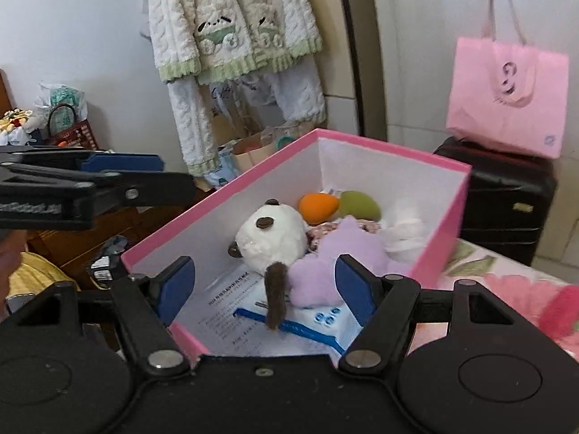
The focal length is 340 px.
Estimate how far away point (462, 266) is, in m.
0.32
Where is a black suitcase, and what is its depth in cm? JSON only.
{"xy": [511, 190], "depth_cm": 62.6}
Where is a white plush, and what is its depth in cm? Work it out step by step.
Pixel: (281, 242)
Endpoints: (241, 253), (304, 222)
Apparent size = √((304 − 241)² + (253 − 222)²) = 70 px
Real size ≈ 7.2 cm
Distance from the camera = focal length × real size / apparent size = 340 × 7.2 / 70 = 35.0 cm
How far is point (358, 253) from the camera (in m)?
0.30
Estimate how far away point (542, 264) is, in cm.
83.3
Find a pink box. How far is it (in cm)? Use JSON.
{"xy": [326, 159], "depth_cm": 43.3}
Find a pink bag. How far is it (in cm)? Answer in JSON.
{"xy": [508, 94], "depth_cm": 61.8}
